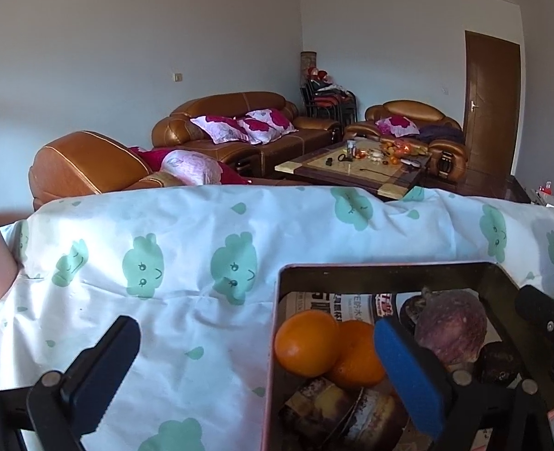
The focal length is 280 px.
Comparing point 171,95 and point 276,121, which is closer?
point 171,95

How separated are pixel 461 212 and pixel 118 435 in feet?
1.17

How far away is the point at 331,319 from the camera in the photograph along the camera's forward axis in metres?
0.14

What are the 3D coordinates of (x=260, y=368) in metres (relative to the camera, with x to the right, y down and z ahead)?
(-0.010, 0.096, 0.173)

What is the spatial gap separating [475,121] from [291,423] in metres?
4.52

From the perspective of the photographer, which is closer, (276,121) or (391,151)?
(391,151)

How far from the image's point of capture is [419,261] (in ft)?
0.78

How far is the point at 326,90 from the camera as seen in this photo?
3.72 metres

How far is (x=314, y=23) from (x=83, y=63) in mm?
3613

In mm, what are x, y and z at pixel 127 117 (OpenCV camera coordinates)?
(-1302, -974, 2127)

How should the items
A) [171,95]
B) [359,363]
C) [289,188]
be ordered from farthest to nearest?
[171,95] → [289,188] → [359,363]

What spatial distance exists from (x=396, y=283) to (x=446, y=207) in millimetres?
118

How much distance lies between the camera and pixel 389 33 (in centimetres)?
324.8

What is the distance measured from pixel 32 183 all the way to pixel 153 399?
193.4cm

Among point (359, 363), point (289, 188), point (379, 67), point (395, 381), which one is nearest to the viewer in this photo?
point (395, 381)

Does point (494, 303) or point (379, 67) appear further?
point (379, 67)

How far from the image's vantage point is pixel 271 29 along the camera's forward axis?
331.0cm

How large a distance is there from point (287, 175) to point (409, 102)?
282.7 centimetres

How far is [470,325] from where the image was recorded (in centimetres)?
13.0

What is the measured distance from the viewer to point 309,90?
3.85m

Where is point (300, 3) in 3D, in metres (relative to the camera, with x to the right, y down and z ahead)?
(0.480, -3.722, 3.638)

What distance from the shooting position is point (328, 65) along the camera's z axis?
3.94 metres

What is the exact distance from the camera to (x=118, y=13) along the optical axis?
5.426 ft
